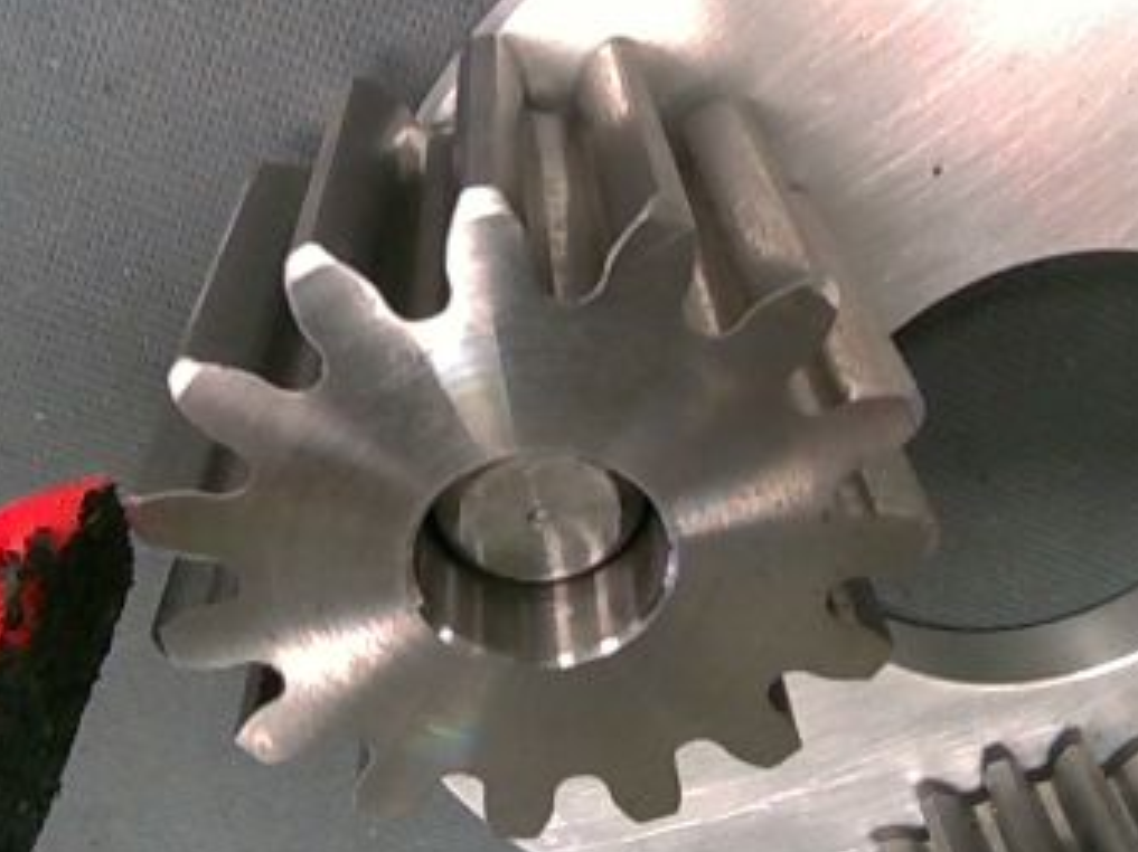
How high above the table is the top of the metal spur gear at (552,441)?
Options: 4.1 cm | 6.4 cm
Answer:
4.1 cm
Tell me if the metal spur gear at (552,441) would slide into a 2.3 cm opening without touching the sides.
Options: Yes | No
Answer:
No
